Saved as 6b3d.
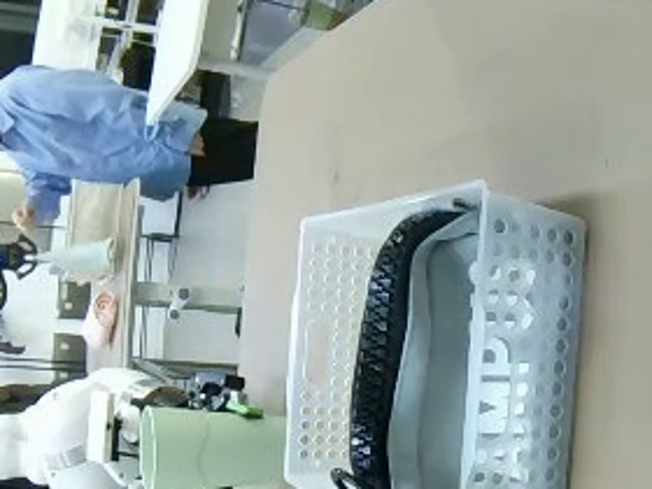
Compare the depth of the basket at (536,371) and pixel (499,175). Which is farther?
pixel (499,175)

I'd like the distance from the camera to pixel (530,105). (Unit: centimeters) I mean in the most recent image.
52.4

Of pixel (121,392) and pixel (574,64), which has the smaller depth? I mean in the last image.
pixel (574,64)

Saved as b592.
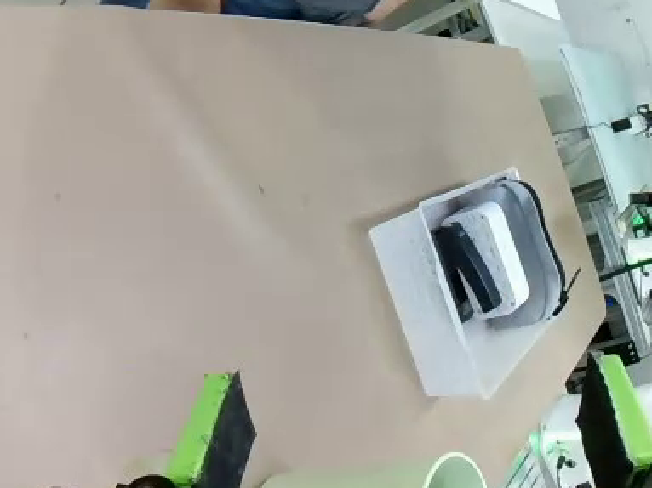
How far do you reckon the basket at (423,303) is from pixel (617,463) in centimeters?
51.4

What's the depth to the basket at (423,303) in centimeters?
61.7

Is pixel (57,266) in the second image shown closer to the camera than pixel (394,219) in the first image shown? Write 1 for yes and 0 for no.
1

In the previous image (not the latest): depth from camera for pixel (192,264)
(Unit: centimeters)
449.3

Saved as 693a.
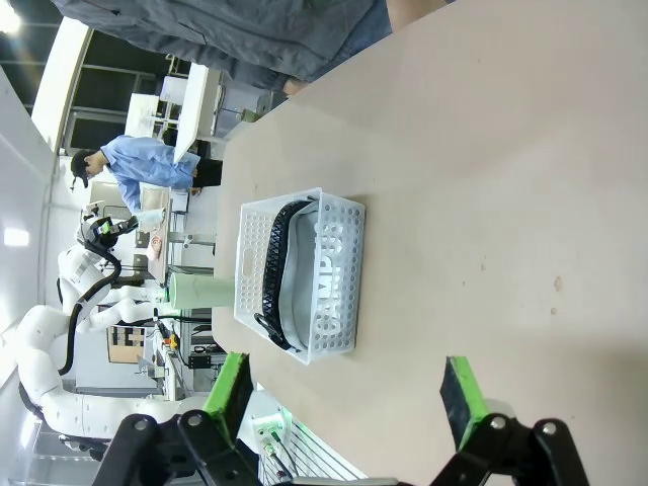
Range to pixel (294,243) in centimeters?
45.7

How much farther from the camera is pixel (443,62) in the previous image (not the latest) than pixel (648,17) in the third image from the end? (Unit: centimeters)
46.6

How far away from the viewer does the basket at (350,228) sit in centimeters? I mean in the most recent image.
45.9

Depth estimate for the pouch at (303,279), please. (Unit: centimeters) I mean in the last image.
46.0

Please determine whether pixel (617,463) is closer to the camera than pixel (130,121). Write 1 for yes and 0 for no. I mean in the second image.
1

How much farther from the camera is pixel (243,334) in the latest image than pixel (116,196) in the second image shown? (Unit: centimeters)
39.3

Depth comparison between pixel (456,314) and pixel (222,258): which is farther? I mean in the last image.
pixel (222,258)

